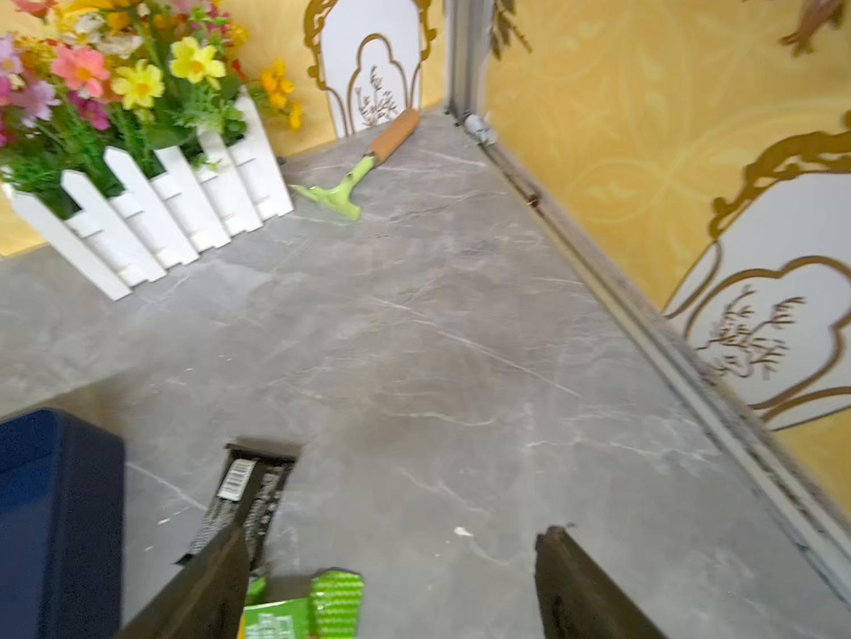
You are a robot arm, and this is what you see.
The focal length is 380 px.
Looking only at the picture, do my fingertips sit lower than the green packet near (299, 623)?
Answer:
No
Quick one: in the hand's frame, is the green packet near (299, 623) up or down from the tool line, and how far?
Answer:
Down 0.153 m
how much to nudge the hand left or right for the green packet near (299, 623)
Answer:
Left 0.047 m
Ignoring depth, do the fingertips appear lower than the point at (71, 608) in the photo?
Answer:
No
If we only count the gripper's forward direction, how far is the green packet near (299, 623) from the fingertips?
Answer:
0.064 m
